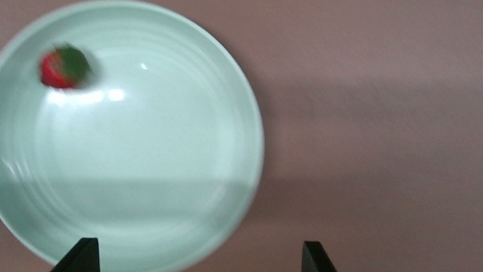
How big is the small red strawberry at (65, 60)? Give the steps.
Actual size ≈ 2.9 cm
Edges: (65, 45), (65, 87)
Size in pixels = 87 − 45 = 42 px
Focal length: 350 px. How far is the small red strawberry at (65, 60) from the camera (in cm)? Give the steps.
Depth = focal length × actual size / size in pixels = 350 × 2.9 / 42 = 24.2 cm
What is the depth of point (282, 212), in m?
0.28
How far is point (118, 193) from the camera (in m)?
0.27
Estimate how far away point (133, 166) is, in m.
0.27
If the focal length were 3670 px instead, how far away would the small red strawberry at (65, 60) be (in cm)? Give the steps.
Depth = focal length × actual size / size in pixels = 3670 × 2.9 / 42 = 253.4 cm
